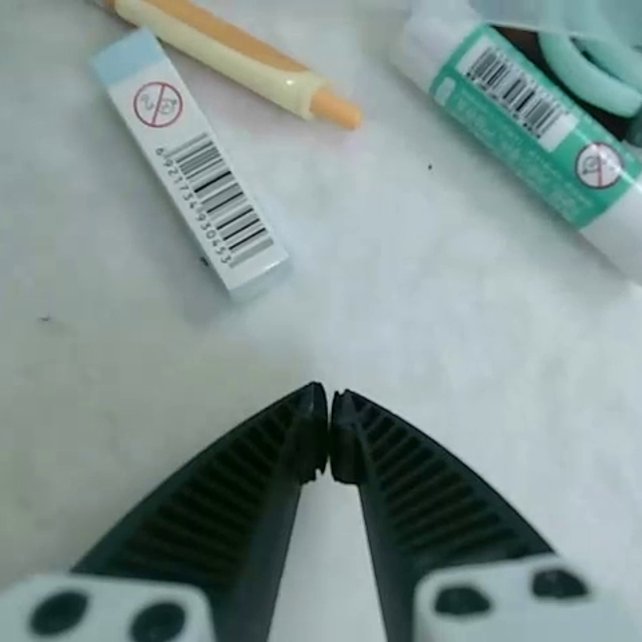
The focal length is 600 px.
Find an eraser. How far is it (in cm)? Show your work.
Position in the image: (189, 174)
Edge pixels: (158, 178), (218, 143)
Size in pixels = √((218 − 158)² + (178 − 143)²) = 69 px
True size ≈ 1.5 cm
Distance = focal length × true size / size in pixels = 600 × 1.5 / 69 = 13.0 cm
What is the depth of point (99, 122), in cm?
14.5
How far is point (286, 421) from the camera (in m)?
0.12
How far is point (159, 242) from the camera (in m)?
0.14
